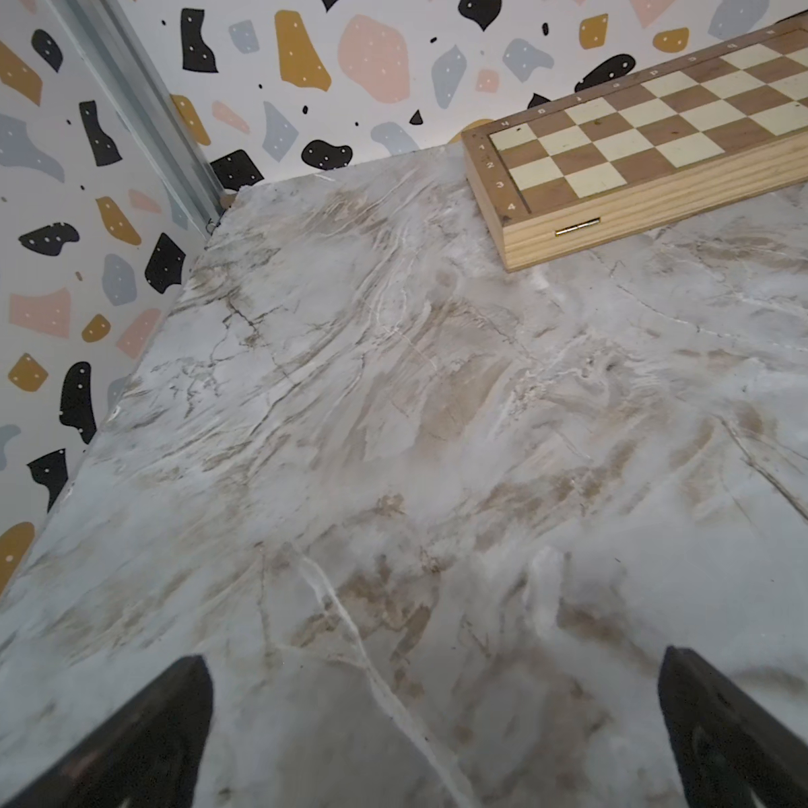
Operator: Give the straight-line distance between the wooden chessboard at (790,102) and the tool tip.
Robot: 0.326 m
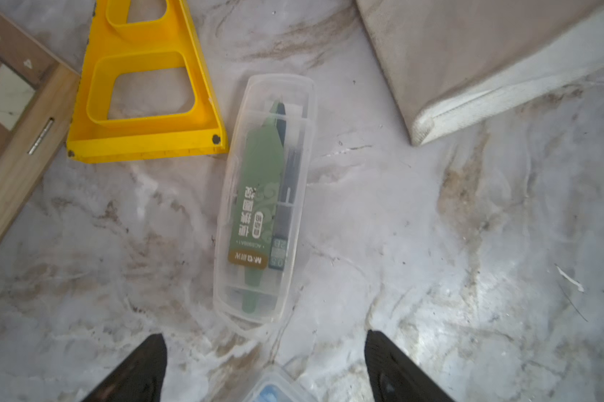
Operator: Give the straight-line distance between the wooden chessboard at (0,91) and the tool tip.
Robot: 0.187 m
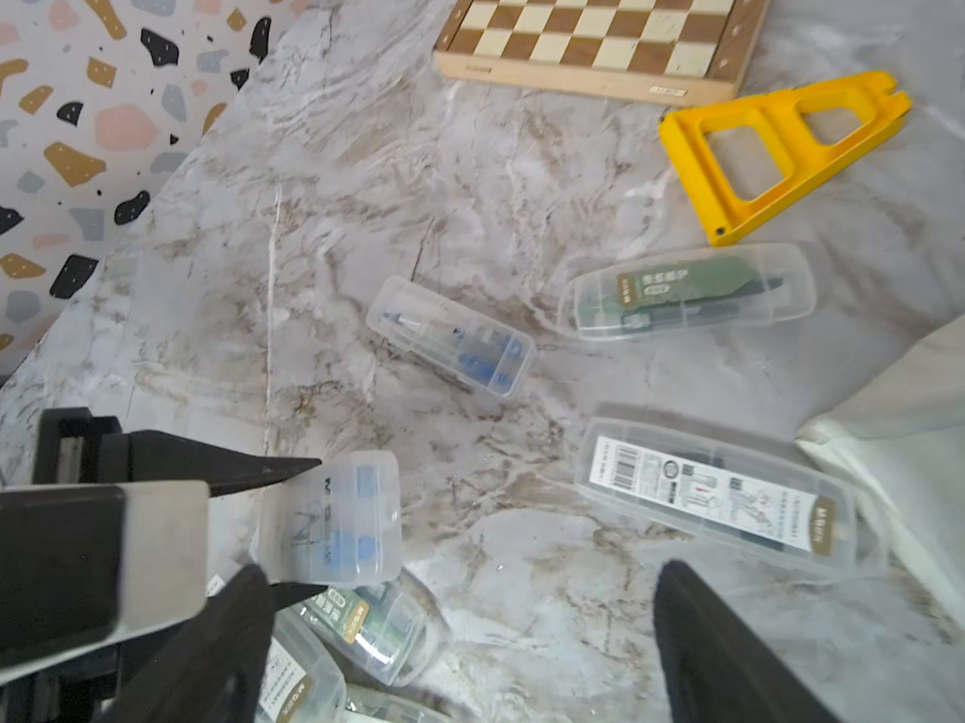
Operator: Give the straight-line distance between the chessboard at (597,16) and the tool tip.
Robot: 0.386 m
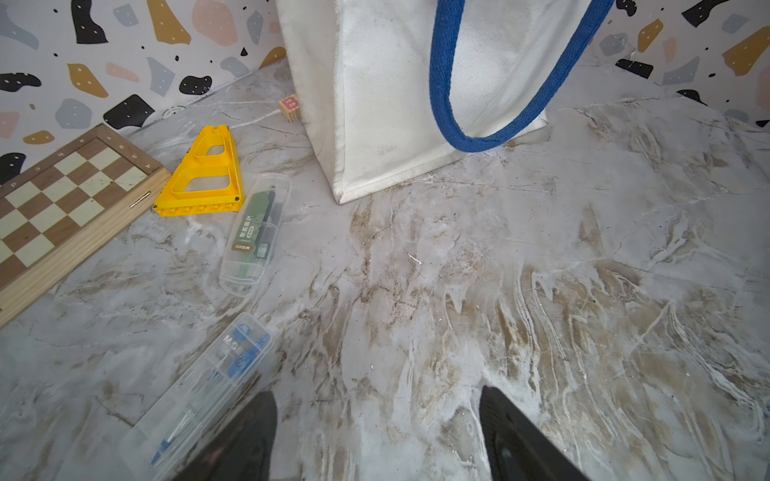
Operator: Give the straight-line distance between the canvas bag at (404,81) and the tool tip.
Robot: 0.228 m
